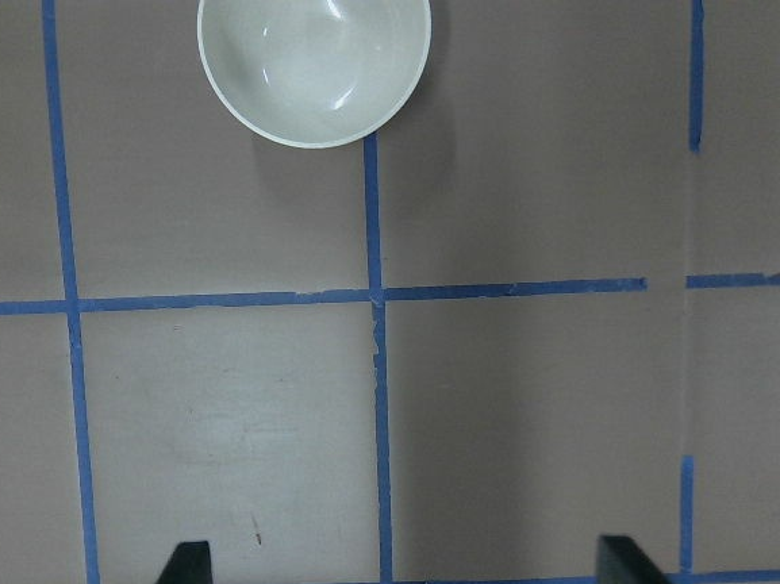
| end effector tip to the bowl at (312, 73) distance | 40 cm |
